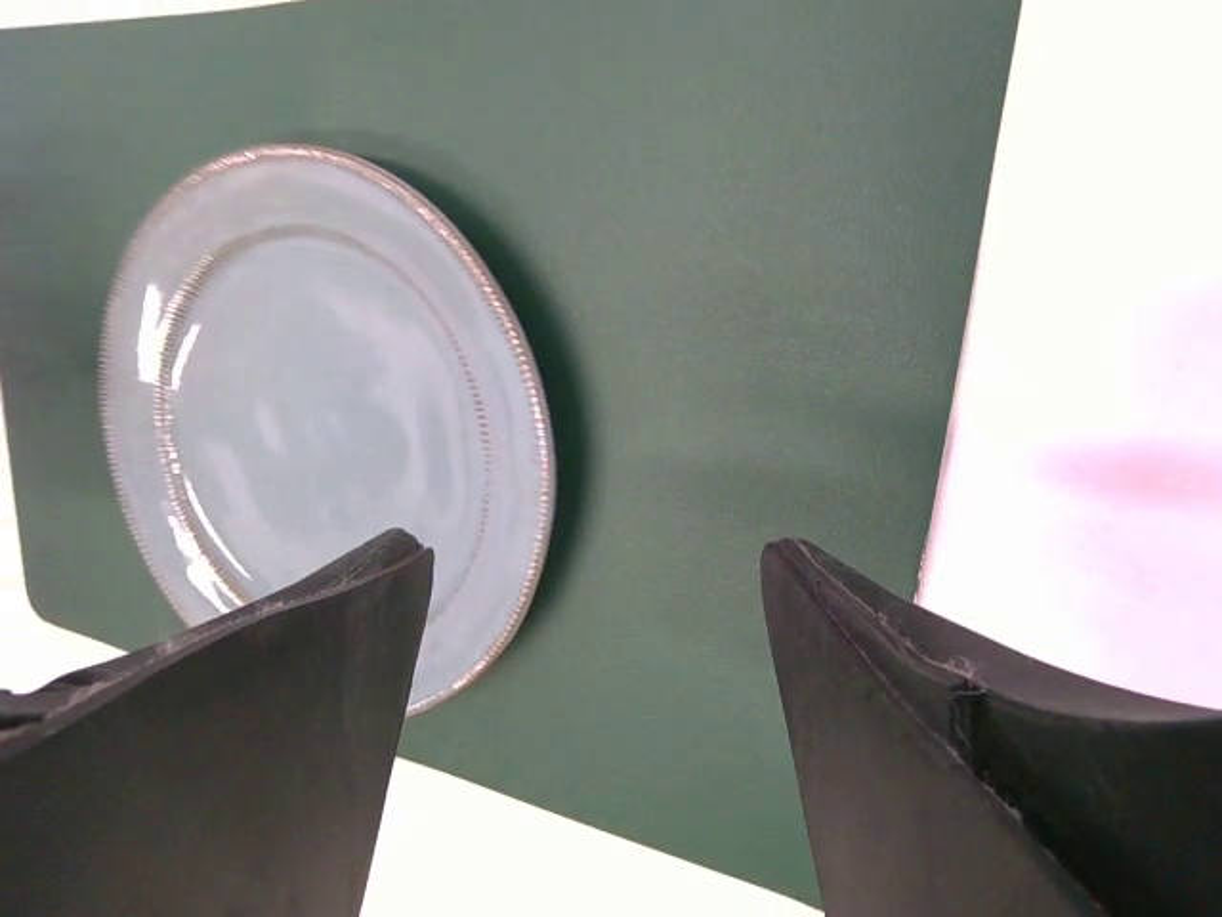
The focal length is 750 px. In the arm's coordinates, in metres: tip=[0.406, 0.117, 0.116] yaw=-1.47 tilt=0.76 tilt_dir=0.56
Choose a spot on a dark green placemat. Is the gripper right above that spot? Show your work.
Dark green placemat: at (718, 199)
Where the gripper would land: (720, 452)
Error right in the picture ≈ -0.003 m
Error up in the picture ≈ 0.078 m
Picture right, in the arm's axes = (cos(yaw), sin(yaw)) = (cos(-1.47), sin(-1.47)) = (0.101, -0.995)
Picture up, in the arm's axes = (-sin(yaw), cos(yaw)) = (0.995, 0.101)
Move = error right × picture right + error up × picture up = -0.003 × (0.101, -0.995) + 0.078 × (0.995, 0.101) = (0.077, 0.011) m
Goal = tip + move = (0.406, 0.117) + (0.077, 0.011) = (0.483, 0.128) m
Distance to move = √(0.077² + 0.011²) = 0.078 m
Lined up (within 0.02 m)? 0.078 ≥ 0.02, so no
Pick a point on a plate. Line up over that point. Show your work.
Plate: at (319, 377)
Where the gripper would land: (720, 452)
Error right in the picture ≈ -0.158 m
Error up in the picture ≈ 0.018 m
Picture right, in the arm's axes = (cos(yaw), sin(yaw)) = (cos(-1.47), sin(-1.47)) = (0.101, -0.995)
Picture up, in the arm's axes = (-sin(yaw), cos(yaw)) = (0.995, 0.101)
Move = error right × picture right + error up × picture up = -0.158 × (0.101, -0.995) + 0.018 × (0.995, 0.101) = (0.002, 0.159) m
Goal = tip + move = (0.406, 0.117) + (0.002, 0.159) = (0.408, 0.276) m
Distance to move = √(0.002² + 0.159²) = 0.159 m
Already lined up (within 0.02 m)? 0.159 ≥ 0.02, so no
